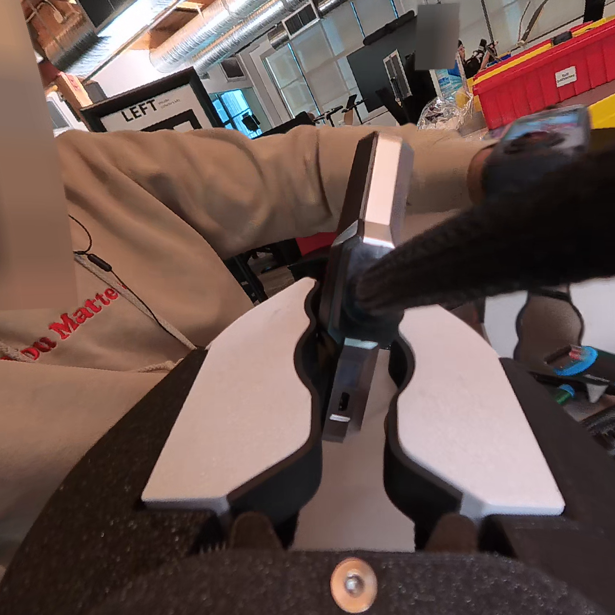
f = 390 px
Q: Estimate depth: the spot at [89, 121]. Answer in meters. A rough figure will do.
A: 0.82 meters
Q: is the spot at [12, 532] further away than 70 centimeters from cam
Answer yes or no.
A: no
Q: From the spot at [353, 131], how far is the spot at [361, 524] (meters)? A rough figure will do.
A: 0.40 meters
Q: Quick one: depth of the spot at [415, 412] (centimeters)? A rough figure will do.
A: 8 centimeters
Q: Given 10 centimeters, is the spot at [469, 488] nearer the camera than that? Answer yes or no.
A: yes
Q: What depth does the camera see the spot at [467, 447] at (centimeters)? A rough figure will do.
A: 7 centimeters
